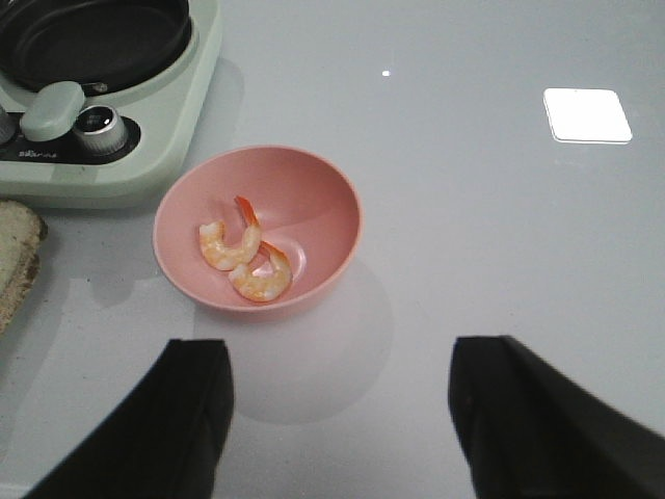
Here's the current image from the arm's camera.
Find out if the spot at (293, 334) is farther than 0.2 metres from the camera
Yes
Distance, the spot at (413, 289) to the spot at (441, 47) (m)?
0.298 metres
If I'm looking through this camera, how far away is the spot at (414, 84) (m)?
0.501 metres
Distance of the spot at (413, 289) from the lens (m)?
0.364 metres
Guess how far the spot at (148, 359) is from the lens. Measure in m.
0.340 metres
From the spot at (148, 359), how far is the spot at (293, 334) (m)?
0.097 metres
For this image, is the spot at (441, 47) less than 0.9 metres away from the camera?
Yes
